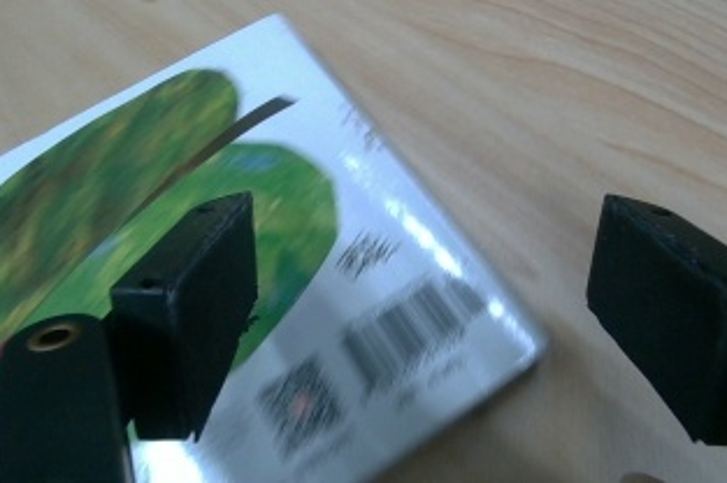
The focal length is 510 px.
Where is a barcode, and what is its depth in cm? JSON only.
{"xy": [386, 344], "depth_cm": 12.2}
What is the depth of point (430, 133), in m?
0.15
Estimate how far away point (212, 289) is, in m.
0.08
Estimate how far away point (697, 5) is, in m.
0.17
